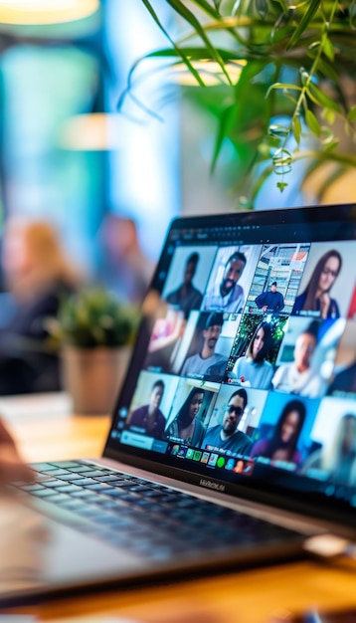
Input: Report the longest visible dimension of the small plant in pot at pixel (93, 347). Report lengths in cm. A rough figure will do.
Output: About 18 centimetres.
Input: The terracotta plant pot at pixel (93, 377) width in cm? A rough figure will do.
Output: About 10 centimetres.
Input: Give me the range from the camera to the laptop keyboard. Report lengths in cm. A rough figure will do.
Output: About 114 centimetres.
